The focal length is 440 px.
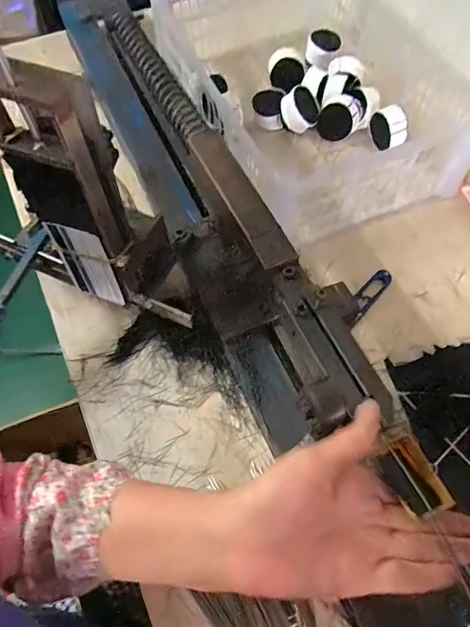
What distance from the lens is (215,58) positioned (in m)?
0.733

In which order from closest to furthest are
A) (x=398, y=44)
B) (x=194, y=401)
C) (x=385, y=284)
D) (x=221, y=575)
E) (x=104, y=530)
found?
(x=221, y=575) → (x=104, y=530) → (x=194, y=401) → (x=385, y=284) → (x=398, y=44)

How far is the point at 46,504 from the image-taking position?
278 millimetres

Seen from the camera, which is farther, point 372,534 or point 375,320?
point 375,320

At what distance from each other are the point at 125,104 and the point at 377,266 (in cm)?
60.1

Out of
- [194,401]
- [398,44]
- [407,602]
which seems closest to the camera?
[407,602]

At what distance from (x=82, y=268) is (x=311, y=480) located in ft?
0.932

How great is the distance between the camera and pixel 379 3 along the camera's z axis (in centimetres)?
65.4

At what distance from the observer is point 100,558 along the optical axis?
26.9 centimetres

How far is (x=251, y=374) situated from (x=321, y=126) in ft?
1.238

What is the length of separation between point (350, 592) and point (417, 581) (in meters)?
0.040

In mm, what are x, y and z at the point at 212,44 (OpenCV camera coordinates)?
(-34, -398, 728)

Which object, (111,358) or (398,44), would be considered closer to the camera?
(111,358)

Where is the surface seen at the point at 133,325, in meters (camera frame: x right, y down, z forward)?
(-0.115, 0.016, 0.506)

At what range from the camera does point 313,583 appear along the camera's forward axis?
232 mm

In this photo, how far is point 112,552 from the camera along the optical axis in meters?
0.264

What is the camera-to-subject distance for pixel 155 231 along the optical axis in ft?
1.403

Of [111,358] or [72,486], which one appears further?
[111,358]

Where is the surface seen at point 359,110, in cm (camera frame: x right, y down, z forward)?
(16.3, -26.1, 61.8)

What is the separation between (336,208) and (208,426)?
11.65 inches

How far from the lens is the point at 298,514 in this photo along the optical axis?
0.237m

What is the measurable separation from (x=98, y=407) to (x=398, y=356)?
0.328 m

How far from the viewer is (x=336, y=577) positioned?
9.24 inches
